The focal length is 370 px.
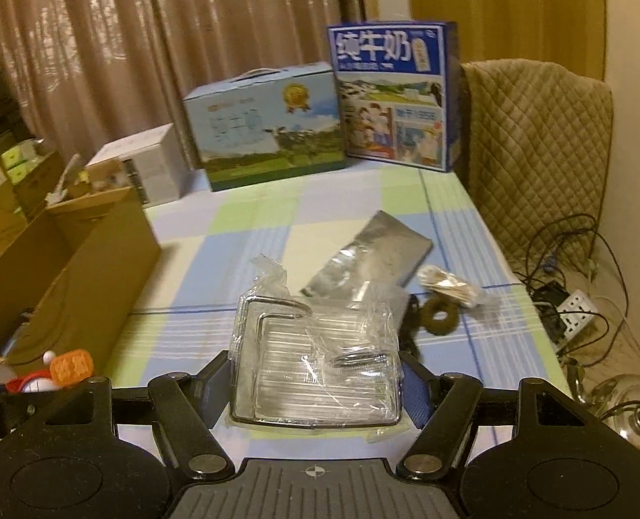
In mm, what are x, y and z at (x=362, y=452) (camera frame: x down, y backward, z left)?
(151, -258, -34)

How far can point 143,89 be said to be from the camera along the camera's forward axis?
4.713 feet

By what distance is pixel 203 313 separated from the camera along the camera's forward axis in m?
0.448

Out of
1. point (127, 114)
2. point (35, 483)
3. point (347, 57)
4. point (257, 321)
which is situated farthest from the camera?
point (127, 114)

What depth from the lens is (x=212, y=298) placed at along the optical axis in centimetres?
46.8

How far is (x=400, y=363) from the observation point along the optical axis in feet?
0.415

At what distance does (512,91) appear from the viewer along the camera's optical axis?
626mm

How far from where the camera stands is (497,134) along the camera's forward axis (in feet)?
2.215

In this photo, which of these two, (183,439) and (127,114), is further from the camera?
(127,114)

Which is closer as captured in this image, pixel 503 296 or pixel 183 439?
pixel 183 439

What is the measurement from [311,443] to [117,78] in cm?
174.5

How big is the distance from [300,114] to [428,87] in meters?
0.232

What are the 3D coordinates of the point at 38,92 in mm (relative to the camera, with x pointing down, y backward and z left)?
(-906, -1370, 1491)

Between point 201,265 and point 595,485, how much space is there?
53.8 cm

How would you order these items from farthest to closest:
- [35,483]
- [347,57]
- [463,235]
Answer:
[347,57]
[463,235]
[35,483]

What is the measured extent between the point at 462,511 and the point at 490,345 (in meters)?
0.346

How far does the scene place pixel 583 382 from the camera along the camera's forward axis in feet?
1.472

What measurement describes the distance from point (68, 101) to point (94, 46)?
0.320 meters

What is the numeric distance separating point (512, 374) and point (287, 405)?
0.289 meters

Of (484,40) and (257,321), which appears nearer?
(257,321)

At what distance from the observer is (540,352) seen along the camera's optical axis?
0.327 m

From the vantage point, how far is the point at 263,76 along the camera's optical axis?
0.621m

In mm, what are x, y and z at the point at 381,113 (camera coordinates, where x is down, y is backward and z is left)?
(-272, -640, -114)
